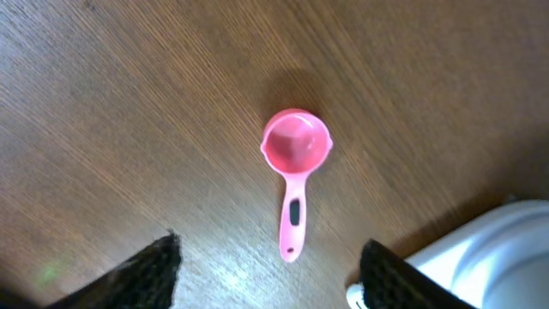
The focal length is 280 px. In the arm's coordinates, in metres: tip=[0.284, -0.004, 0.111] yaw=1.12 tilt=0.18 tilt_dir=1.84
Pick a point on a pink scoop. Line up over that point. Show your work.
Pink scoop: pixel (296, 145)
Where the gripper would land: (251, 145)
Offset right in the image ~ 0.033 m
Offset up in the image ~ 0.000 m
Image right, in the arm's axes = (cos(yaw), sin(yaw)) = (cos(1.12), sin(1.12)) = (0.436, 0.900)
Image up, in the arm's axes = (-sin(yaw), cos(yaw)) = (-0.900, 0.436)
Move = offset right * image right + offset up * image up = 0.033 * (0.436, 0.900) + 0.000 * (-0.900, 0.436) = (0.014, 0.030) m
Goal = tip + move = (0.284, -0.004) + (0.014, 0.030) = (0.298, 0.026) m
Length of the move = sqrt(0.014**2 + 0.030**2) = 0.033 m
Already lined up (within 0.02 m)? 0.033 >= 0.02, so no
